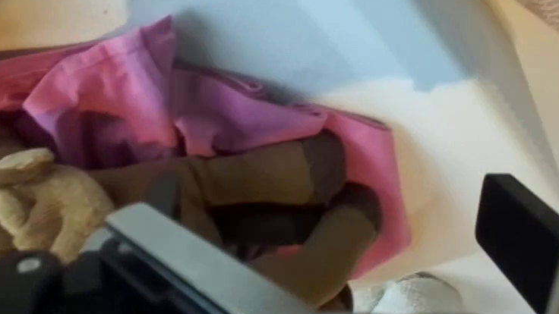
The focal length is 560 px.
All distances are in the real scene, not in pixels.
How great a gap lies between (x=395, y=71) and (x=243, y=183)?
0.083 meters

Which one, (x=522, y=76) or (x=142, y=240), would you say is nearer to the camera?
(x=142, y=240)

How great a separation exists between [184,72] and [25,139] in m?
0.083

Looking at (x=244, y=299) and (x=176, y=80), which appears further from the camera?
(x=176, y=80)

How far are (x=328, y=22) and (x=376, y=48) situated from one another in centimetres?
2.3

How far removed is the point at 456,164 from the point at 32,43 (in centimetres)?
21.1

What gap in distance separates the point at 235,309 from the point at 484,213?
0.104 m

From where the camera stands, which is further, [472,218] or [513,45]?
[513,45]

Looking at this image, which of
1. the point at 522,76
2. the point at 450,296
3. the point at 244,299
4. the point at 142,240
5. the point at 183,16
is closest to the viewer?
the point at 244,299

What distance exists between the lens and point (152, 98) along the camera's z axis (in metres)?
0.240

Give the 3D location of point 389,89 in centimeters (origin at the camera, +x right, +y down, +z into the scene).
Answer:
(4.8, -3.0, 25.0)

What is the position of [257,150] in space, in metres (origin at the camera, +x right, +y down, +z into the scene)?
(-0.010, -0.003, 0.258)

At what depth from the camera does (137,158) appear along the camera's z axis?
264mm

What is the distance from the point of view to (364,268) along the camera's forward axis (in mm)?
321

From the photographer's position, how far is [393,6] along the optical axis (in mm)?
219

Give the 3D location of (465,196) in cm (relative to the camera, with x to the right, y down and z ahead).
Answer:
(9.4, 1.9, 29.6)

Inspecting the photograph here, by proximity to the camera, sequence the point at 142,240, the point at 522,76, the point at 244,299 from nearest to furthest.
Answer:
the point at 244,299, the point at 142,240, the point at 522,76

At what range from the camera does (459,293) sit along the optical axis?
1.957 feet

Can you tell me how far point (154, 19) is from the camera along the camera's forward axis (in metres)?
0.236

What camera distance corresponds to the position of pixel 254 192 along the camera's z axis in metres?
0.255

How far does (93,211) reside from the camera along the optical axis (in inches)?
8.18

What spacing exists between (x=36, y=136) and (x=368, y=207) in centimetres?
16.1

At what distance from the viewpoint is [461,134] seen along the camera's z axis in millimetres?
264
